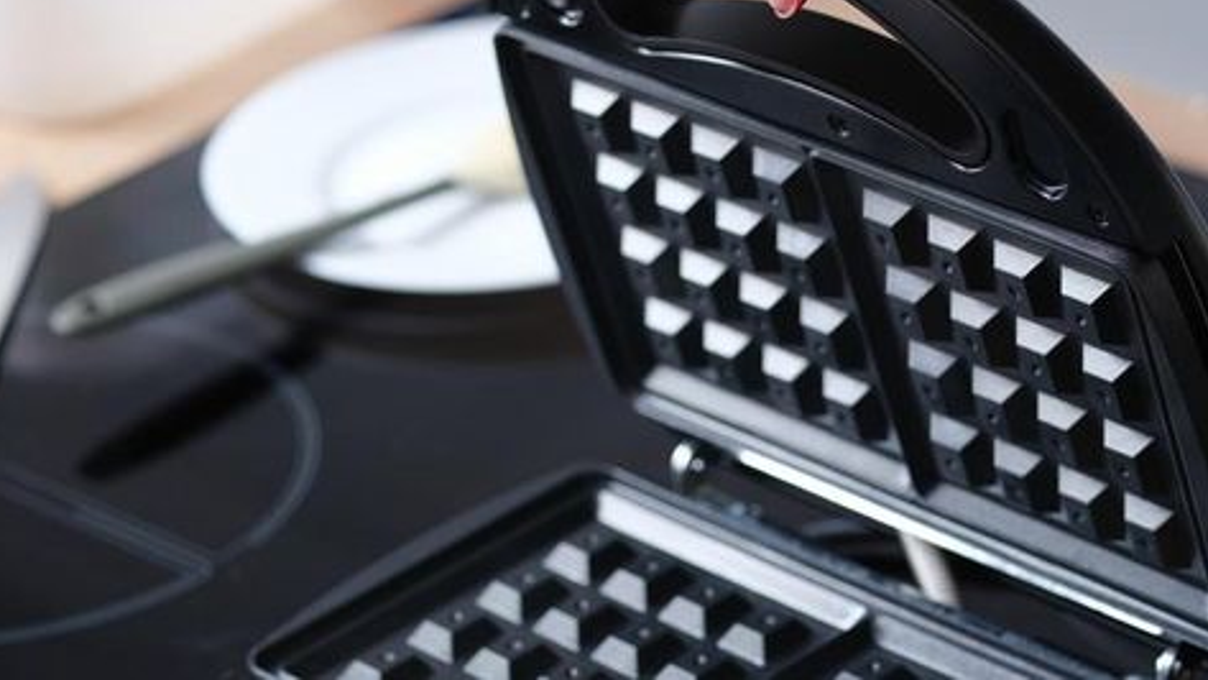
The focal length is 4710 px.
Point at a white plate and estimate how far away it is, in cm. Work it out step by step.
Location: (376, 159)
Edges: (223, 121), (542, 221)
Apparent span = sqrt((542 - 223)^2 + (221 - 121)^2) = 334 px
Real span ≈ 10.6 cm
Distance from the camera = focal length * real span / apparent span = 4710 * 10.6 / 334 = 149.5 cm
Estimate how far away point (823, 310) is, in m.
1.199
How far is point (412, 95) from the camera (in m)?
1.539
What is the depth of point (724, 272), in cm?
121.4
